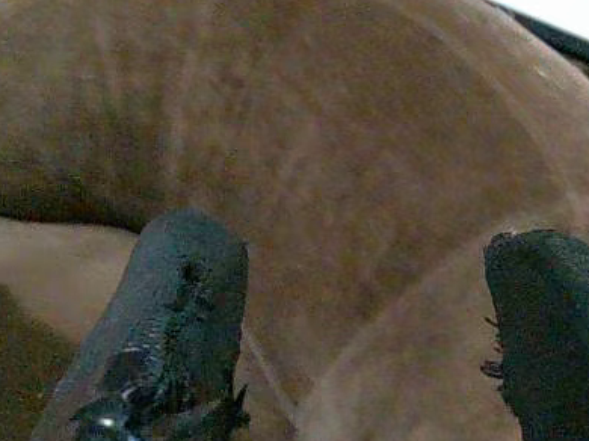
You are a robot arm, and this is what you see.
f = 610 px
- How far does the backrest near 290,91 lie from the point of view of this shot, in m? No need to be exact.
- 0.58m.
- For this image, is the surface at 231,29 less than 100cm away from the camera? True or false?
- True.
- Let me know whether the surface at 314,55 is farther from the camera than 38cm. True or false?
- True.
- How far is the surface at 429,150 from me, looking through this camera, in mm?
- 457mm.
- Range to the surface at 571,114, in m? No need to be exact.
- 0.43m.
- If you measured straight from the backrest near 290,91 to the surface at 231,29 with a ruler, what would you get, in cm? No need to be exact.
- 11cm.
